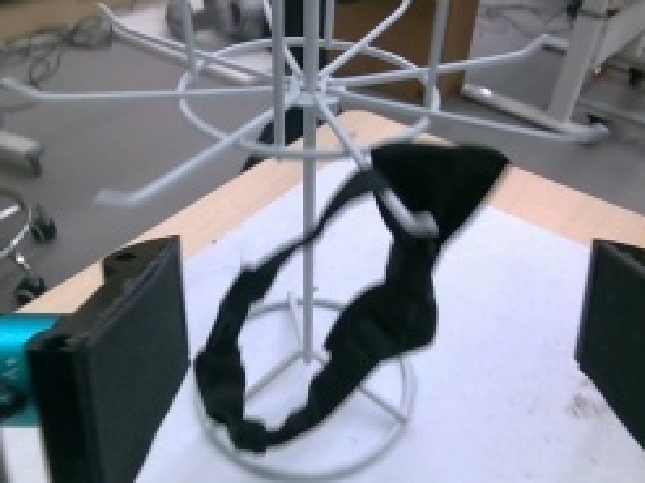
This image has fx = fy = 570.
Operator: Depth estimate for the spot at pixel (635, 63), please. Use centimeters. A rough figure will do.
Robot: 224 cm
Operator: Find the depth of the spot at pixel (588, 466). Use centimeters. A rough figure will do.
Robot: 32 cm
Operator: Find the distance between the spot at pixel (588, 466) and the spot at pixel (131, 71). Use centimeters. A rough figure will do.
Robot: 221 cm
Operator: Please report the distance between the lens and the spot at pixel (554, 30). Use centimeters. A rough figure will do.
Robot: 270 cm
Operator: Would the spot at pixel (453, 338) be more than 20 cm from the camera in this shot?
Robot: Yep
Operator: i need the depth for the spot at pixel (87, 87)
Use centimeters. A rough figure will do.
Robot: 207 cm
